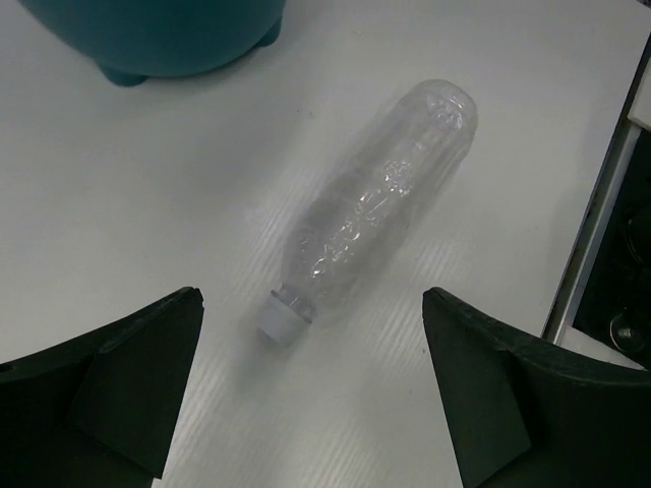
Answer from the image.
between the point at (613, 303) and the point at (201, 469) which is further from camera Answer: point at (613, 303)
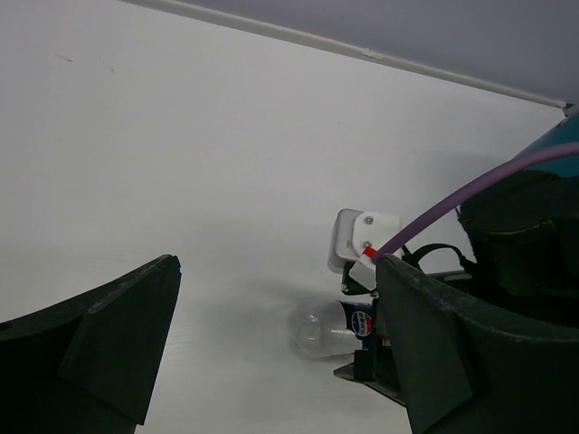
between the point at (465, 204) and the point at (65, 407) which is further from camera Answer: point at (465, 204)
